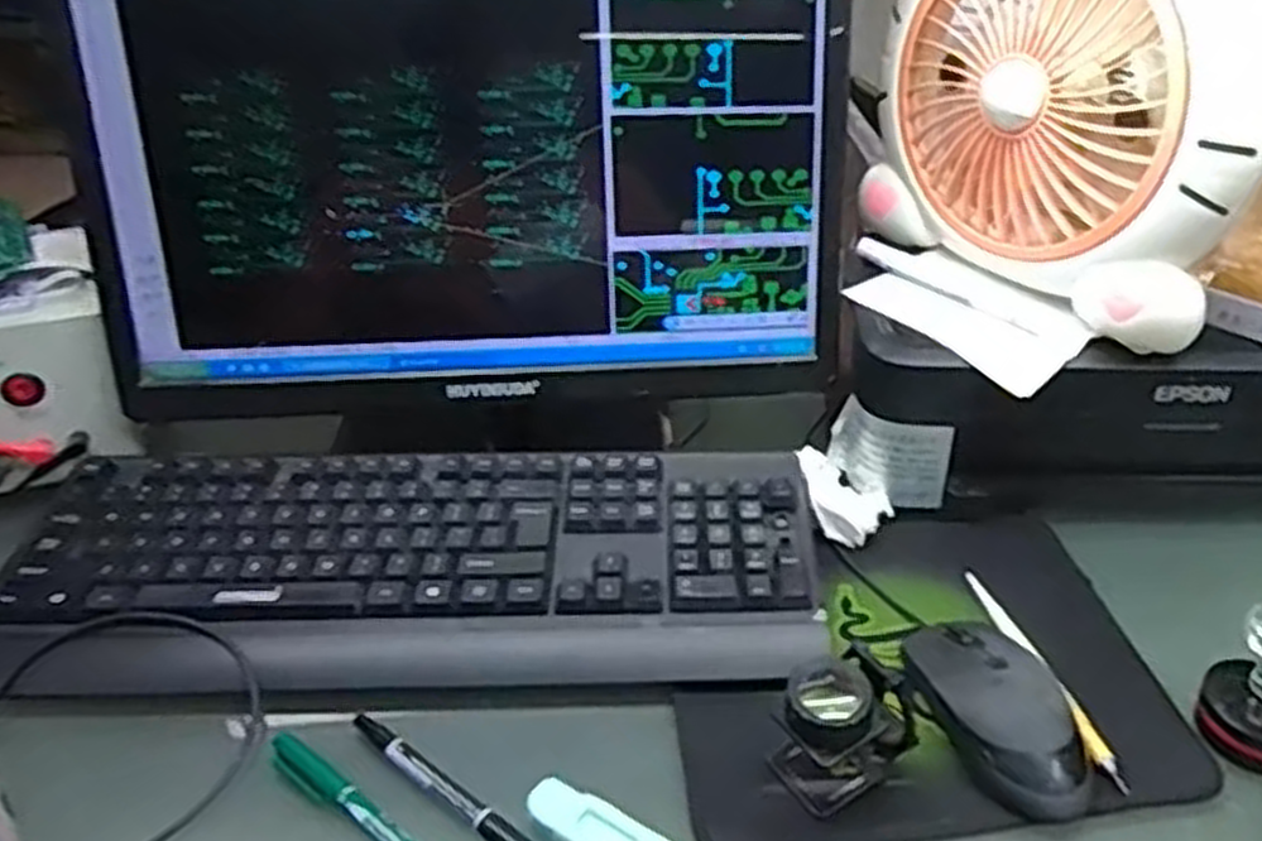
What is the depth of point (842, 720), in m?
0.446
